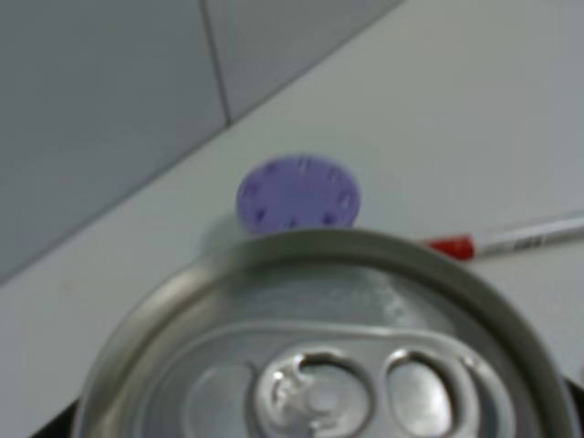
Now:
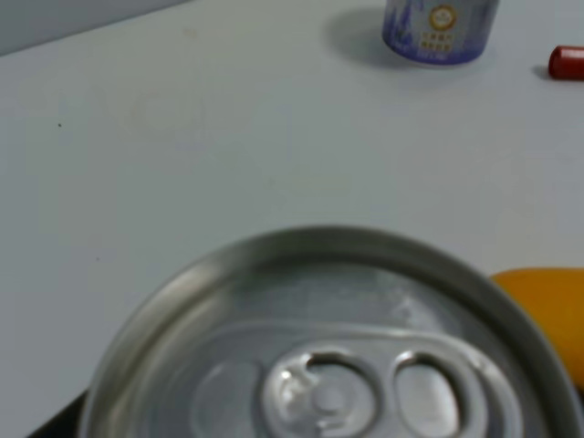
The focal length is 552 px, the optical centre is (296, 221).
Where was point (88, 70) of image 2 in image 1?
out of view
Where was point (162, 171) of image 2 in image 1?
out of view
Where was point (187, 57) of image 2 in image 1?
out of view
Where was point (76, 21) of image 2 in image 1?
out of view
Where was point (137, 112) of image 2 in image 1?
out of view
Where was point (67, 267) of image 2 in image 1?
out of view
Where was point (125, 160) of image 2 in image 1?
out of view
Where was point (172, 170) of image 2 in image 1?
out of view
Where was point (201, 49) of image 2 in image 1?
out of view
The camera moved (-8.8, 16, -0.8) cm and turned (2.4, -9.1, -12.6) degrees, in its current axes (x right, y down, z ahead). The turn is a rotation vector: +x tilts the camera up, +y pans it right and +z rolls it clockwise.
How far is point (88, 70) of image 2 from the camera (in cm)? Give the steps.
Same point in image 1: out of view, so can't triangulate
Depth by eye ≈ 37.1 cm
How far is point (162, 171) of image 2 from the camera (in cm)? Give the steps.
Same point in image 1: out of view, so can't triangulate
Depth by eye ≈ 30.6 cm
